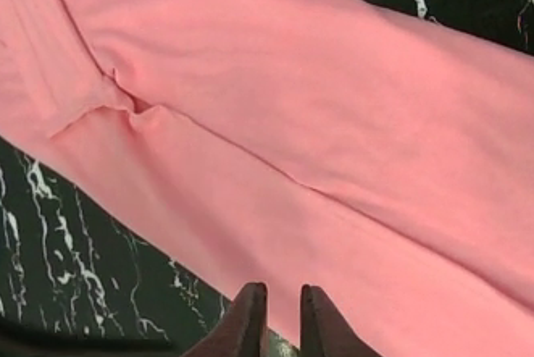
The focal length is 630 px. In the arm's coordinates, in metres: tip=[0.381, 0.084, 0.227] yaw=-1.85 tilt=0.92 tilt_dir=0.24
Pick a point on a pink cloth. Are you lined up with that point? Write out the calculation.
Pink cloth: at (510, 218)
Spot straight below the gripper: (511, 214)
Error right in the image ~ 0.000 m
Error up in the image ~ -0.002 m
Image right, in the arm's axes = (cos(yaw), sin(yaw)) = (cos(-1.85), sin(-1.85)) = (-0.276, -0.961)
Image up, in the arm's axes = (-sin(yaw), cos(yaw)) = (0.961, -0.276)
Move = error right * image right + error up * image up = 0.000 * (-0.276, -0.961) + (-0.002) * (0.961, -0.276) = (-0.002, 0.001) m
New position = tip + move = (0.381, 0.084) + (-0.002, 0.001) = (0.379, 0.085) m
Length of the move = sqrt((-0.002)**2 + 0.001**2) = 0.002 m
Lined up (within 0.02 m)? 0.002 < 0.02, so yes
